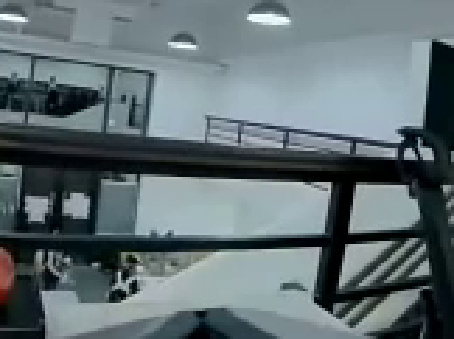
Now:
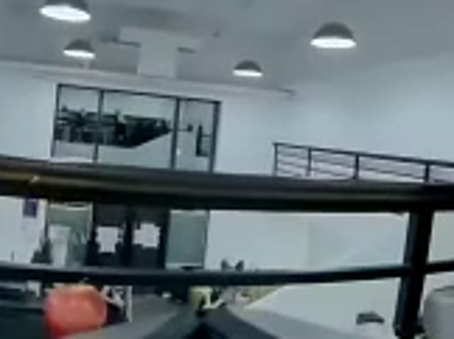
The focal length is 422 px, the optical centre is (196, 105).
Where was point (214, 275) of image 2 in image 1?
[142, 242]
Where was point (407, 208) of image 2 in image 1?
[329, 178]
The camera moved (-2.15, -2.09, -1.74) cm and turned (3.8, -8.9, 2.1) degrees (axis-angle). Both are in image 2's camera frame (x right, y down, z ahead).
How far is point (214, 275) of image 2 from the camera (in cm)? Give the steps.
Match in image 1: (142, 242)
Lens distortion: too large to triangulate
Estimated depth: about 92.0 cm
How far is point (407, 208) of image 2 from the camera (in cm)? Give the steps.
Match in image 1: (329, 178)
Lens distortion: too large to triangulate
Estimated depth: about 104.3 cm
